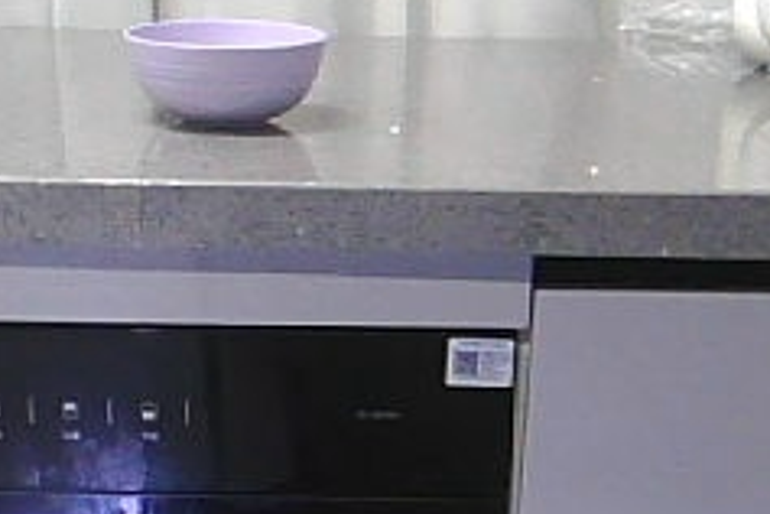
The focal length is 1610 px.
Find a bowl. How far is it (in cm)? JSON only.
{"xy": [203, 69], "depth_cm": 100.0}
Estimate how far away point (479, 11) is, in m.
1.503
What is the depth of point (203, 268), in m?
0.933
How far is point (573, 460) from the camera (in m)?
0.978
